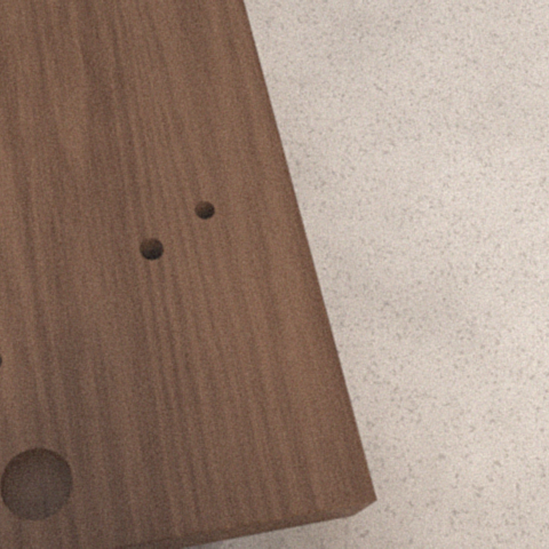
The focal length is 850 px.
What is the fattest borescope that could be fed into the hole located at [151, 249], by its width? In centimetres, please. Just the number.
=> 0.7
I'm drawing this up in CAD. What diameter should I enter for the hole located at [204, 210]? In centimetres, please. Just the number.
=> 0.6
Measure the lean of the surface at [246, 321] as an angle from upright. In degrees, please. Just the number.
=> 90
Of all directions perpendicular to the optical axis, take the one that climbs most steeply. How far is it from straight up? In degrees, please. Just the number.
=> 63
